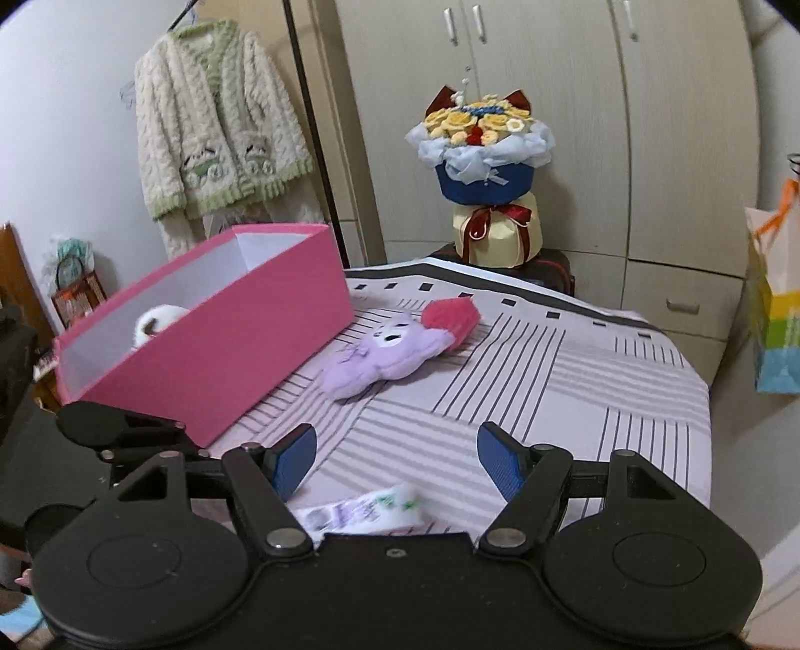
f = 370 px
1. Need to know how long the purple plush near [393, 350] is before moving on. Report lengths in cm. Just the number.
9.7
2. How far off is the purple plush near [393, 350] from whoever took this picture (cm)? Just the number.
29.6
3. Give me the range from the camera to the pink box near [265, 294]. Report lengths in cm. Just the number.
30.5
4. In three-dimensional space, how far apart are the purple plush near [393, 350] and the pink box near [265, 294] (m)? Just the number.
0.120
